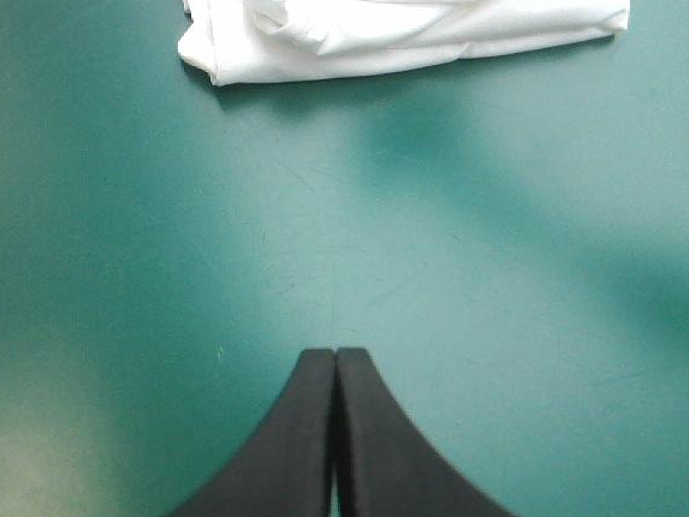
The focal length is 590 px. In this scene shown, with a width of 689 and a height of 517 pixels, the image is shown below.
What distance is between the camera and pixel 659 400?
1.116ft

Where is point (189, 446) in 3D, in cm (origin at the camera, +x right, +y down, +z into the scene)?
(-8.0, 9.7, 31.1)

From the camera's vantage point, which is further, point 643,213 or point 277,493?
point 643,213

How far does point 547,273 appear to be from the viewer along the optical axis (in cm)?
34.9

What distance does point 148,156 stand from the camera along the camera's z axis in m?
0.34

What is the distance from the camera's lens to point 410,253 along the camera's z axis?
34.3 centimetres

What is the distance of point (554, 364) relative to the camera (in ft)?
1.11

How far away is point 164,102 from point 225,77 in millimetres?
41

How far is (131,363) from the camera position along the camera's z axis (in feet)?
1.04

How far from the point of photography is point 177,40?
35.9 centimetres

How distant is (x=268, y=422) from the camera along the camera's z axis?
0.09 m

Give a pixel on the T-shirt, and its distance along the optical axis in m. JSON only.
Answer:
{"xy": [409, 24], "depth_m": 0.356}

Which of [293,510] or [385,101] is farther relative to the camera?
[385,101]

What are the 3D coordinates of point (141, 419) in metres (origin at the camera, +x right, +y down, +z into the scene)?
(-0.105, 0.083, 0.312)

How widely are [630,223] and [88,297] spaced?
314mm

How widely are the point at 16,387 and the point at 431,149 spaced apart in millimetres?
263

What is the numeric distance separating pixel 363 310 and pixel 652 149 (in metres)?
0.21
